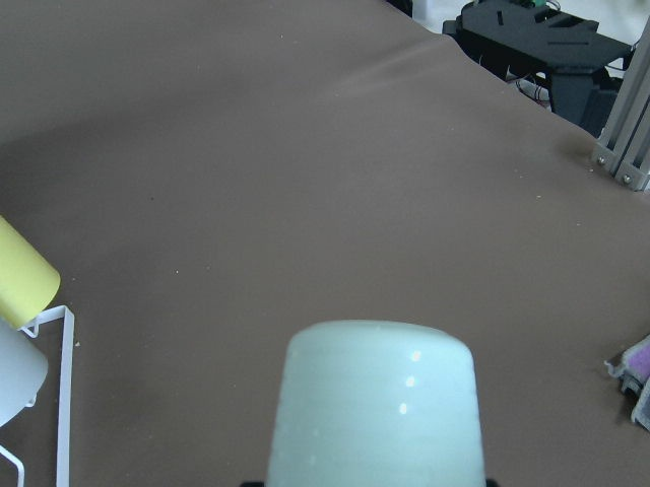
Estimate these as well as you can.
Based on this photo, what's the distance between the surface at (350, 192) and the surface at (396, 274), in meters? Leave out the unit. 0.124
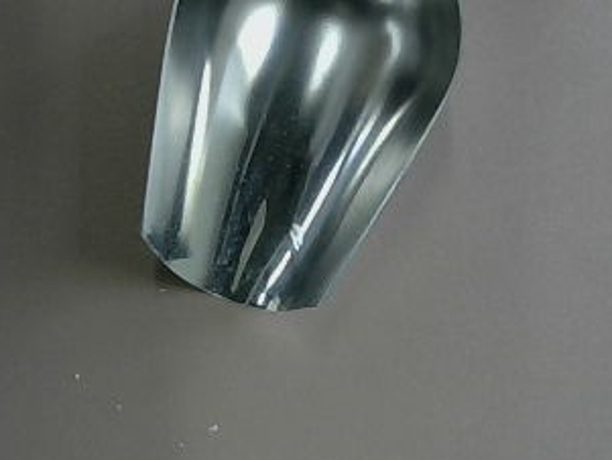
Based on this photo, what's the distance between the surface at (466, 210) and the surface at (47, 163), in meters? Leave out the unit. 0.156
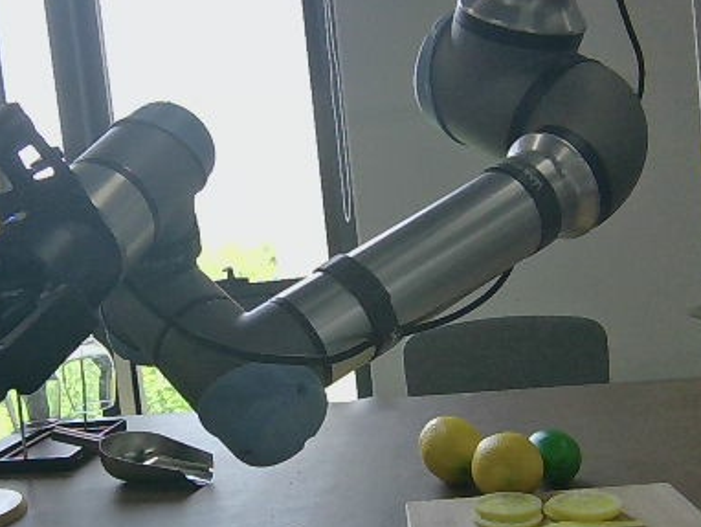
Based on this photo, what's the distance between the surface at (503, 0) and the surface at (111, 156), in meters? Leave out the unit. 0.333
